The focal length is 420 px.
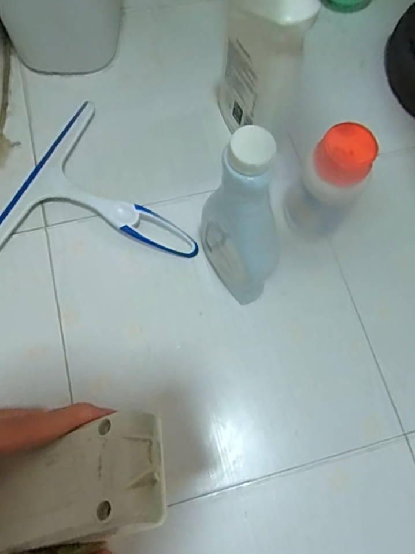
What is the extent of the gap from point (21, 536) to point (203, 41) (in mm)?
567

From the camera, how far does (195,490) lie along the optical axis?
0.385 meters

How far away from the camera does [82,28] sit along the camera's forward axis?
492 mm

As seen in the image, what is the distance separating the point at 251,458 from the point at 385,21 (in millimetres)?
606

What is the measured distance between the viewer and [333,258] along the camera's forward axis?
46.2cm

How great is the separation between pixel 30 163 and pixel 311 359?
15.25 inches

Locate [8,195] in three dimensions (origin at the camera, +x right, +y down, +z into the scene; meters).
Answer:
(-0.224, -0.092, 0.479)

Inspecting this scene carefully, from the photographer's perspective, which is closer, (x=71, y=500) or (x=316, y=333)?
(x=71, y=500)

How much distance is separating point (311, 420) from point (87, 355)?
22.8 cm

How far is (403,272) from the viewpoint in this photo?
0.471 m

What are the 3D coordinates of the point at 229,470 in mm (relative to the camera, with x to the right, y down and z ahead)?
(20, 178, 391)

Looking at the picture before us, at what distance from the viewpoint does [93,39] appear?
0.509m

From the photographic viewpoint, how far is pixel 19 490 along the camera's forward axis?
230 mm

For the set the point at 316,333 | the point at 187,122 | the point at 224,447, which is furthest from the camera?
the point at 187,122

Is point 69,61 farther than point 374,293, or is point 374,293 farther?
point 69,61

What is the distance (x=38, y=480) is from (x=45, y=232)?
301 mm

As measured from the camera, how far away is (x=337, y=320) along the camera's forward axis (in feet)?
1.479

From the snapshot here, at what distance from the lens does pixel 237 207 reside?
1.022ft

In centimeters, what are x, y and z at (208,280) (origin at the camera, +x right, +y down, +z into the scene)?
(0.1, 0.4, 45.2)

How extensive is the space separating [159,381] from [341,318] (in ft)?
0.662

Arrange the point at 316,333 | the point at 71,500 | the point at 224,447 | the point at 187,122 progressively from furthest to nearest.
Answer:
the point at 187,122 → the point at 316,333 → the point at 224,447 → the point at 71,500

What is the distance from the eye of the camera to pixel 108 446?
8.65 inches

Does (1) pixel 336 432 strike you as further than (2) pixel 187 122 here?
No
